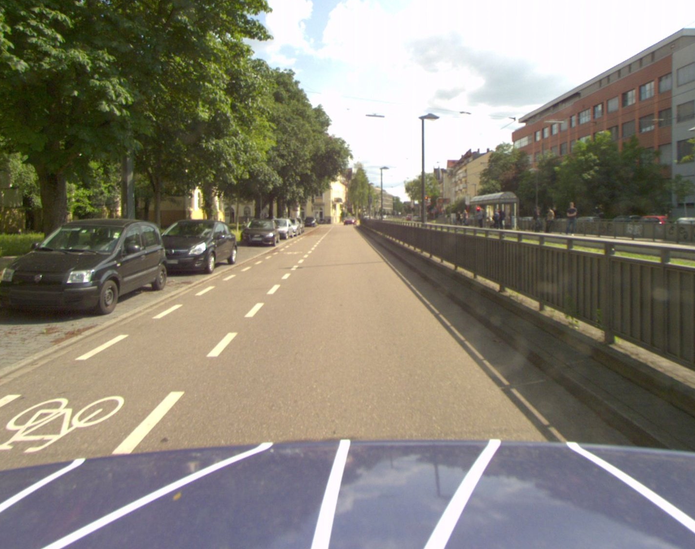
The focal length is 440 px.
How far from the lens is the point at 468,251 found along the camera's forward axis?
879cm

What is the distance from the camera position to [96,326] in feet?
23.2

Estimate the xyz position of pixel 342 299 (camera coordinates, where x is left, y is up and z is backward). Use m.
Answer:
(0.10, -0.46, -8.86)

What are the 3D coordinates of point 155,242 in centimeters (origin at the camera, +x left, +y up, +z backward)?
(403, 68, -925)

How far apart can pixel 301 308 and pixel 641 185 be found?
47971 millimetres

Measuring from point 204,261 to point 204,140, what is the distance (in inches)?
327

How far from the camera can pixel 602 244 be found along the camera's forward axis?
19.7 meters

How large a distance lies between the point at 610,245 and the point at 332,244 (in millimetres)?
13699

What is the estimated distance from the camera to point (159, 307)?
28.1 feet

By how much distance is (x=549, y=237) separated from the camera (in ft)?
81.4

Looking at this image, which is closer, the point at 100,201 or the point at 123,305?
the point at 123,305

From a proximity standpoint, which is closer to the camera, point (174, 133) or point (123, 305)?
point (123, 305)

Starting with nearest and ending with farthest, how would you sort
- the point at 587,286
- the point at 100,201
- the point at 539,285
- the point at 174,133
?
the point at 587,286 → the point at 539,285 → the point at 174,133 → the point at 100,201

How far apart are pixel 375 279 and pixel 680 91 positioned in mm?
57989

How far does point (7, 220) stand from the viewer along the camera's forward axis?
34076 millimetres

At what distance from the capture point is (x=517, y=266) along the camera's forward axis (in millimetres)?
6236

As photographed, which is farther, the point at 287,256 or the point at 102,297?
the point at 287,256

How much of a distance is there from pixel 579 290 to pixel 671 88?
62.6 meters

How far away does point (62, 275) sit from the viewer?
21.9 ft

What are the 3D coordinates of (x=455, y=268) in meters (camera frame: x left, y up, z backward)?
(-2.39, 0.17, -9.82)

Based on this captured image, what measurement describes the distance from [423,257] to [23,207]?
32568 millimetres

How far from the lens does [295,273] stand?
13.1 meters

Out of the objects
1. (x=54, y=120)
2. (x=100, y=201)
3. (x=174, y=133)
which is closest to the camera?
(x=54, y=120)
